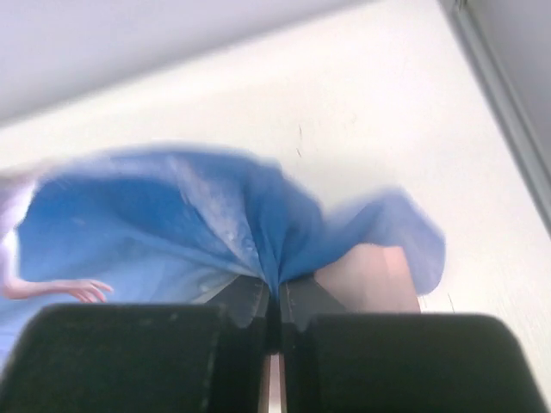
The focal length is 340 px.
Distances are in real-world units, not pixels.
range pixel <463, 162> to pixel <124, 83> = 0.714 m.
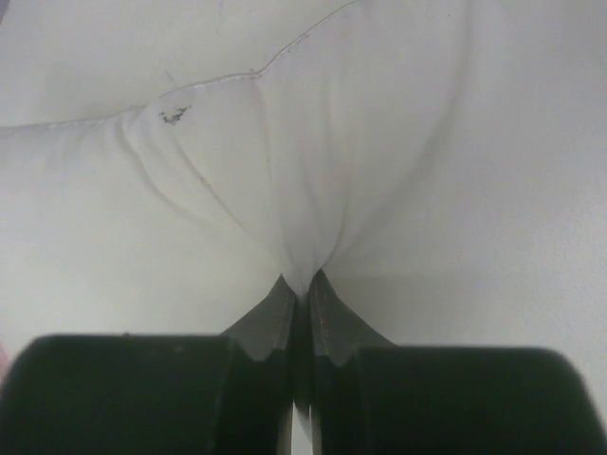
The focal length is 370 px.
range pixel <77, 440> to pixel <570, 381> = 0.041 m.
